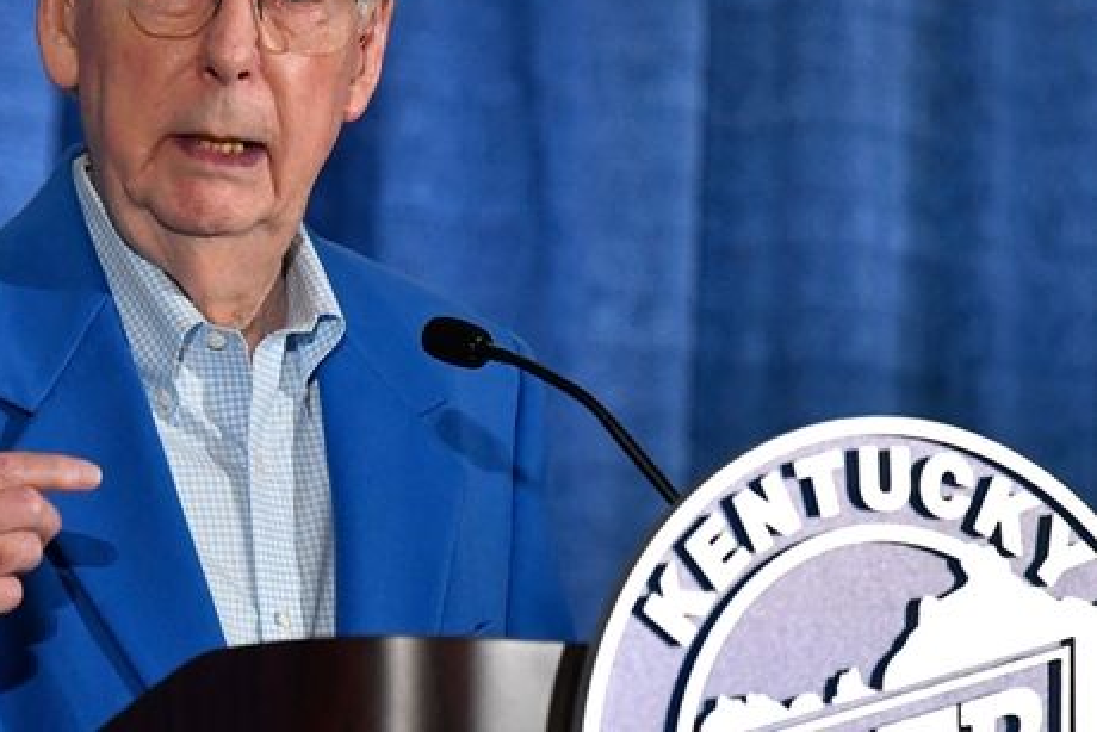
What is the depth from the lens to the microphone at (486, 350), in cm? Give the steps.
Edges: (421, 331), (681, 494)
True span across the view ≈ 14.8 cm
Apparent span = √((681 − 421)² + (494 − 331)²) = 307 px
Focal length ≈ 13960 px
Distance from the camera = focal length × true span ÷ apparent span = 13960 × 14.8 ÷ 307 = 673.0 cm
